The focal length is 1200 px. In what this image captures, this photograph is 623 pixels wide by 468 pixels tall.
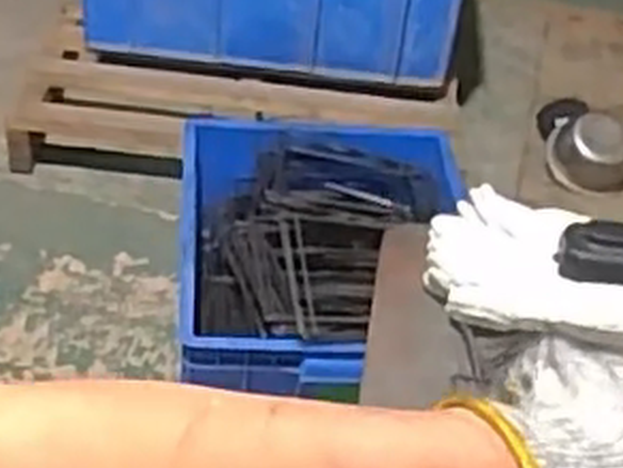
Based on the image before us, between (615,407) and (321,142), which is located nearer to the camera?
(615,407)

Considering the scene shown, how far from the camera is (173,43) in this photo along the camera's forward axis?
2.285 meters

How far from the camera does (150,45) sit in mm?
2294

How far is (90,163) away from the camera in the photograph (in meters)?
2.104

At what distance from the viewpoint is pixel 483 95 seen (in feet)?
8.045

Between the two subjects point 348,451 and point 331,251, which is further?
point 331,251

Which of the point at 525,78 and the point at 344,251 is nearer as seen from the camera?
the point at 344,251

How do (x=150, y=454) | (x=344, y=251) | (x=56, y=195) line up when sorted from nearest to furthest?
1. (x=150, y=454)
2. (x=344, y=251)
3. (x=56, y=195)

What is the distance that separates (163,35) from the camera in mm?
2299

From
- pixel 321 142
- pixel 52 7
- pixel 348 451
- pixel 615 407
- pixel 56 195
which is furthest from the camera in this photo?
pixel 52 7

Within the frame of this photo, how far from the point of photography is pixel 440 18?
85.54 inches

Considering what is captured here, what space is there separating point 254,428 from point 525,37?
2.232m

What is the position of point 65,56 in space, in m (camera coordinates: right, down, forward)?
(-0.461, -0.331, 2.256)

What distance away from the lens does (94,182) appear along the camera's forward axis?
2.106 metres

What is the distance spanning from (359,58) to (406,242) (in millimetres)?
1463

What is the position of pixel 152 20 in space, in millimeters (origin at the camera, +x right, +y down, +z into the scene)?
(-301, -404, 2287)

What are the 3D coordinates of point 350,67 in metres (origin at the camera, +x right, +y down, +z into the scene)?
(0.074, -0.311, 2.253)

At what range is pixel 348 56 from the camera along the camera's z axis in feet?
7.414

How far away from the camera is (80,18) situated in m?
2.320

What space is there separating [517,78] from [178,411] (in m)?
2.195

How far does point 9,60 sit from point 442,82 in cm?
83.3

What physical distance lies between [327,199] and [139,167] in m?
0.430

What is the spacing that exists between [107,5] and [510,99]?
0.834 metres
